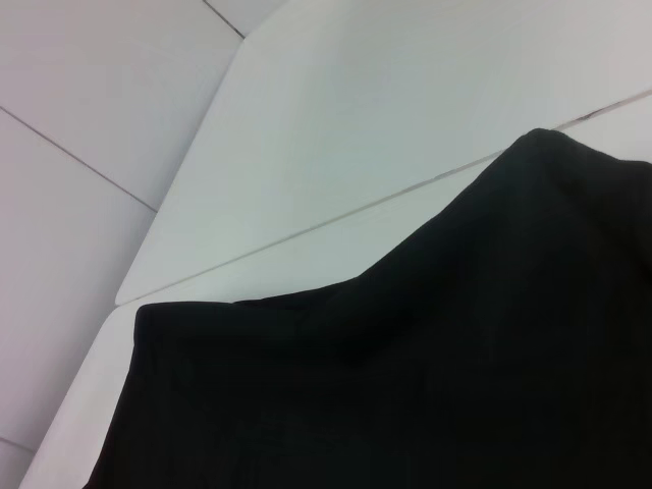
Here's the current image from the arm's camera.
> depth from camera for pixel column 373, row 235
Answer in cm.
48.4
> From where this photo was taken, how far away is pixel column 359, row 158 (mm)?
574
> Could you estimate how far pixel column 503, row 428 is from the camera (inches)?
11.6
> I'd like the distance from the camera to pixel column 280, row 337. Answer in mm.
451
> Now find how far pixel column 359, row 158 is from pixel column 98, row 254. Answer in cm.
52.7
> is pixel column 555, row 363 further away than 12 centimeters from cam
yep
